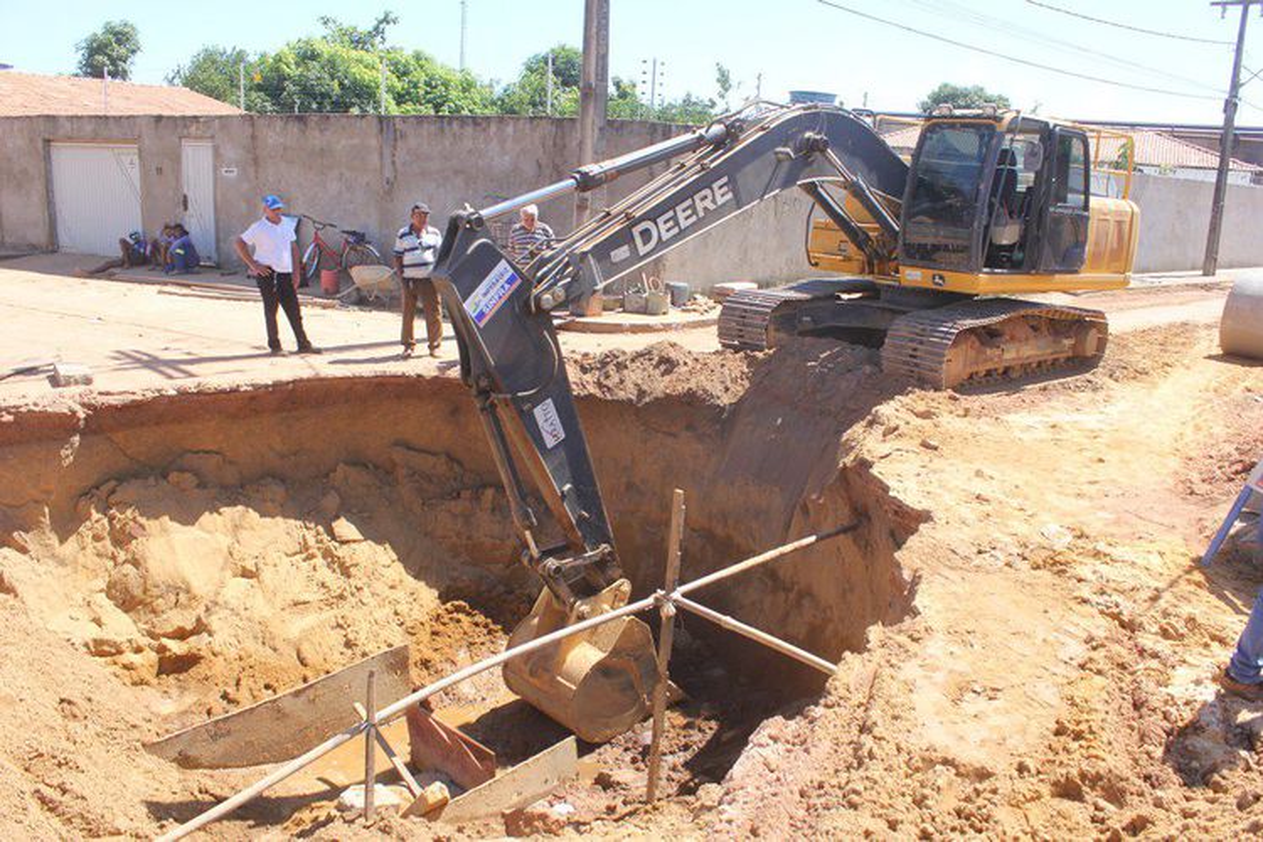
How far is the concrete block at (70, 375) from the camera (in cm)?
825.8
